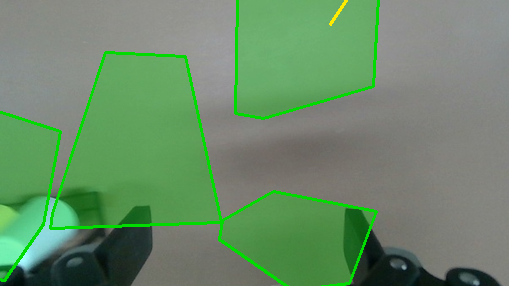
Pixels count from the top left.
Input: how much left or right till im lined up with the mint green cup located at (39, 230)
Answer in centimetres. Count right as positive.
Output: -30.0
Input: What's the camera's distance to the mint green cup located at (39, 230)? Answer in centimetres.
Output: 43.5
